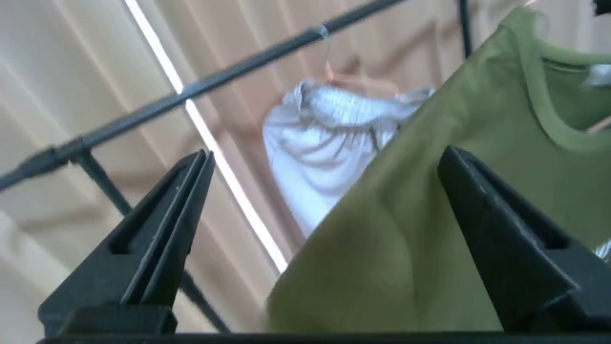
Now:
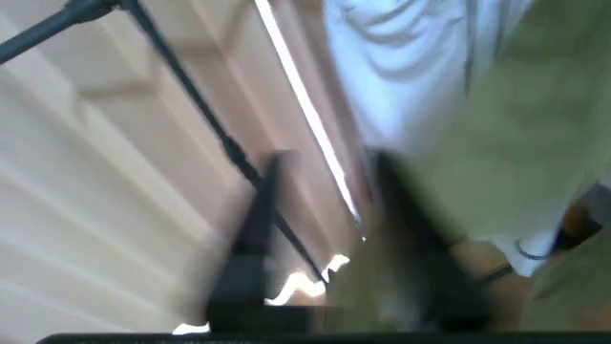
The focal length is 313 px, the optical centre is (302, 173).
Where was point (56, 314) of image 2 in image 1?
out of view
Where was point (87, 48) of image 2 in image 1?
[36, 184]
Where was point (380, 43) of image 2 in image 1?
[313, 167]
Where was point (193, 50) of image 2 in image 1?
[143, 178]
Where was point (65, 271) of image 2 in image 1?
out of view
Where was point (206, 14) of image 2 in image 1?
[157, 148]
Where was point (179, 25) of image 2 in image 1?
[130, 158]
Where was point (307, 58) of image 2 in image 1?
[251, 180]
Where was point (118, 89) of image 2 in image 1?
[65, 218]
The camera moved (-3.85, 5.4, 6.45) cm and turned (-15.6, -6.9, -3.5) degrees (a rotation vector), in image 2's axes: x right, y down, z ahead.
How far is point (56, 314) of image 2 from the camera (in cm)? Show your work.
Match in image 1: out of view, so can't triangulate
Depth by eye ~ 108.3 cm
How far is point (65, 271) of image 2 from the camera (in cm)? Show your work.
Match in image 1: out of view, so can't triangulate
Depth by eye ~ 96.1 cm
